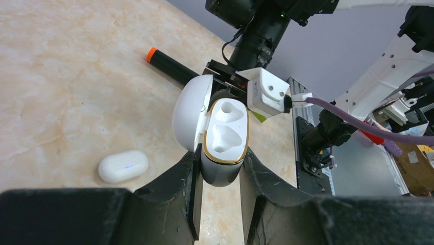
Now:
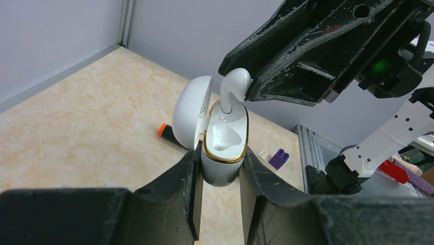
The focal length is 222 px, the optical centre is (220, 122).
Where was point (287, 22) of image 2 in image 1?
moved
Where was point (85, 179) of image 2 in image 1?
[58, 94]
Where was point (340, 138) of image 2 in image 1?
[329, 96]
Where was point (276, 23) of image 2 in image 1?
moved
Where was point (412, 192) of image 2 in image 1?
[383, 153]
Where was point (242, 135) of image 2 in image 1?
moved
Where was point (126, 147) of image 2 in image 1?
[108, 68]
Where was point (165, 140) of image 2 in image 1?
[153, 67]
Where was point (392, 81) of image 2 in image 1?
moved
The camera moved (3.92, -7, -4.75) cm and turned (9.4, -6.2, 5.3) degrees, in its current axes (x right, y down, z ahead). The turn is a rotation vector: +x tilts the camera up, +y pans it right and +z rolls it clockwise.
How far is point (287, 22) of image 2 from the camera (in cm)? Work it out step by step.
Same point in image 1: it moved, so can't triangulate
Estimated depth ≈ 13.3 cm
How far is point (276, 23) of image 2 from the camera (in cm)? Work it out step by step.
Same point in image 1: it moved, so can't triangulate
Estimated depth ≈ 12.9 cm
